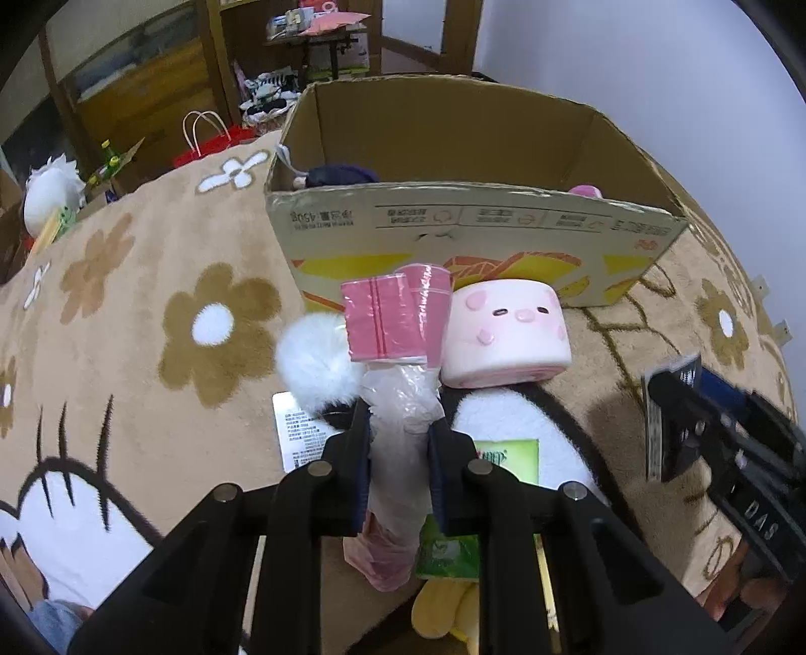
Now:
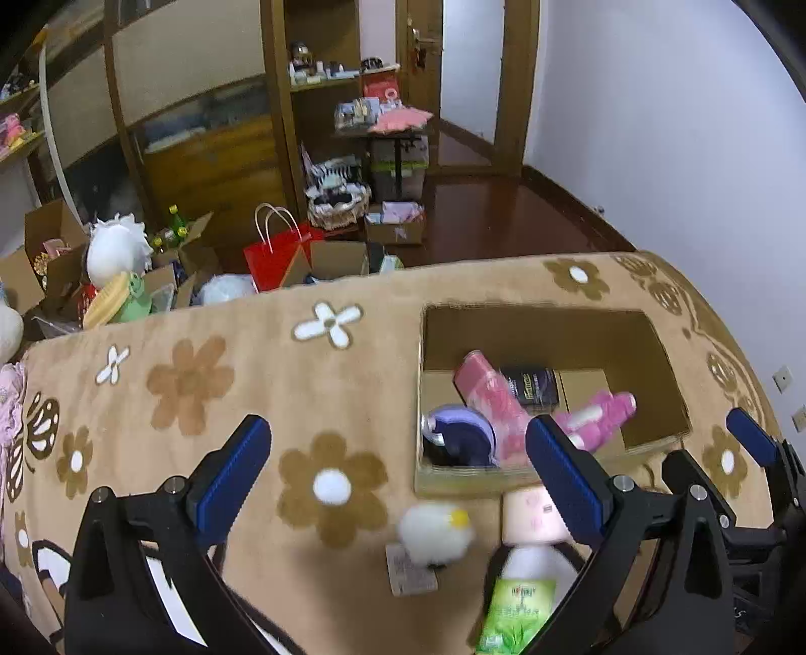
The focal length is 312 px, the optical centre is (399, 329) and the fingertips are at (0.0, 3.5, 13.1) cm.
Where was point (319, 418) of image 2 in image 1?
[208, 254]
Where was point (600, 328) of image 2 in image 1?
[542, 121]
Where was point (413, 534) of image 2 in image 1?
[292, 358]
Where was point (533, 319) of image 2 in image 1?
[451, 95]
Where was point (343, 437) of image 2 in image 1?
[230, 266]
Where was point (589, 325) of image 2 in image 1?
[526, 113]
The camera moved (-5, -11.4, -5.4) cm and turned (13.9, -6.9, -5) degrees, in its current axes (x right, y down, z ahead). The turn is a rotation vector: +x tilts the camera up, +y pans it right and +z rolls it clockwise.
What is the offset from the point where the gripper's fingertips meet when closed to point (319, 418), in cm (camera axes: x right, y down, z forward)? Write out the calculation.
In image 1: (208, 254)
Lens distortion: too large to triangulate
Depth ≈ 31.5 cm
Right of the camera ≈ -8.5 cm
Down from the camera ≈ 9.5 cm
From the fingertips = (right, down, depth) − fingertips = (-8.5, 9.5, 31.5) − (0.0, 3.5, 13.1) = (-8.5, 6.0, 18.4) cm
Between the fingers? no
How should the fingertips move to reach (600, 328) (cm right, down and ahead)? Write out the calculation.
In image 1: (542, 121)
Lens distortion: too large to triangulate
Depth ≈ 27.6 cm
Right of the camera ≈ 21.0 cm
Down from the camera ≈ 0.0 cm
From the fingertips = (right, down, depth) − fingertips = (21.0, 0.0, 27.6) − (0.0, 3.5, 13.1) = (21.0, -3.5, 14.5) cm
Between the fingers? no
